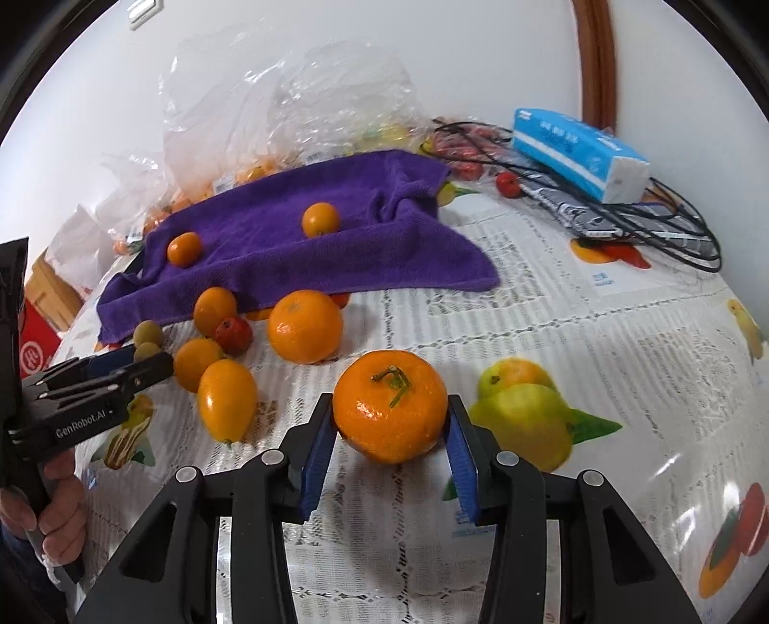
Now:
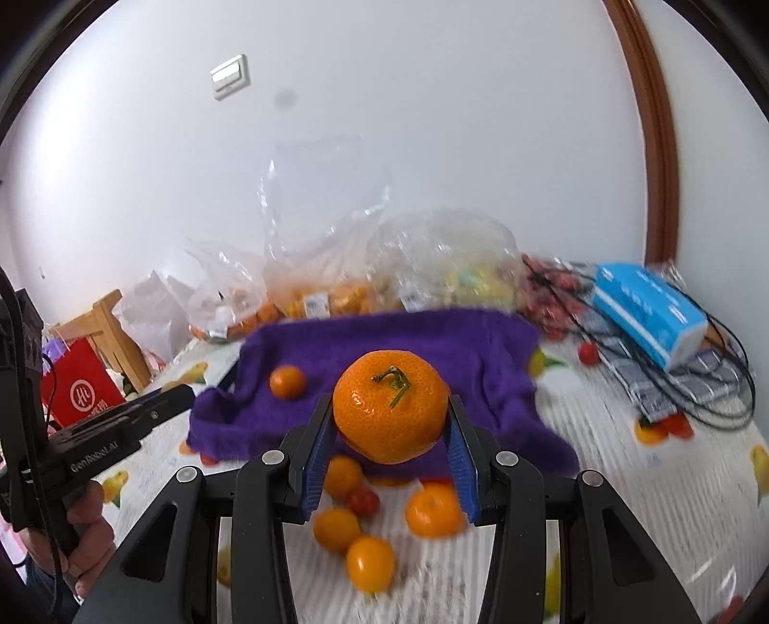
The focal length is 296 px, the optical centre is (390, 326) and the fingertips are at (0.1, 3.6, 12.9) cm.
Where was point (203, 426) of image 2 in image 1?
[104, 309]
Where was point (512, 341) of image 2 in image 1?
[415, 172]
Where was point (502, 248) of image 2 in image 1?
[399, 87]
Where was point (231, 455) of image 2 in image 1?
[128, 328]
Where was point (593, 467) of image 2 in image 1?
[520, 281]
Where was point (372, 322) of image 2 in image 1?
[271, 182]
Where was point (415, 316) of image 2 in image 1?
[313, 168]
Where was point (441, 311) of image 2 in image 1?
[340, 159]
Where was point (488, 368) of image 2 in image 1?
[387, 198]
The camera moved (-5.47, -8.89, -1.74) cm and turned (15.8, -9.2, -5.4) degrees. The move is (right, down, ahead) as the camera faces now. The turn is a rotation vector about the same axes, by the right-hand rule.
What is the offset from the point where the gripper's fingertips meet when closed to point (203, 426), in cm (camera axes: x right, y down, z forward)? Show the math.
In image 1: (104, 309)
Lens distortion: too large to triangulate
Estimated depth ≈ 25.0 cm
Right of the camera ≈ -19.4 cm
Down from the camera ≈ 10.4 cm
Offset = (right, down, depth) − fingertips = (-19.4, 10.4, 25.0) − (0.1, 3.6, 12.9) = (-19.5, 6.8, 12.1) cm
Between the fingers? no
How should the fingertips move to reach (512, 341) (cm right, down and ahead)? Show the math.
In image 1: (415, 172)
Lens distortion: too large to triangulate
Estimated depth ≈ 31.6 cm
Right of the camera ≈ 13.8 cm
Down from the camera ≈ 1.7 cm
Offset = (right, down, depth) − fingertips = (13.8, 1.7, 31.6) − (0.1, 3.6, 12.9) = (13.7, -1.9, 18.7) cm
Between the fingers? no
